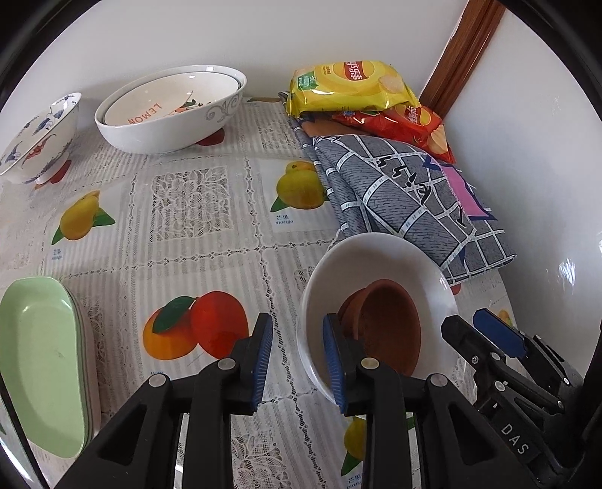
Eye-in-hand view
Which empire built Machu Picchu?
The Inca Empire
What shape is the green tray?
The green tray is a rectangle with rounded corners.
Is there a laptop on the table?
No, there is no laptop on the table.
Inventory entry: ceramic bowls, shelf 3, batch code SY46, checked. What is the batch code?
The batch code is SY46.
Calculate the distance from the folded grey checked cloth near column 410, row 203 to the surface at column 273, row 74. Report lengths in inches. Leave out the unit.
13.3
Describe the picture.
Black gripper fingers reach over a table with a fruit-patterned cloth, holding bowls, a green tray, snack bags and a folded grey cloth.
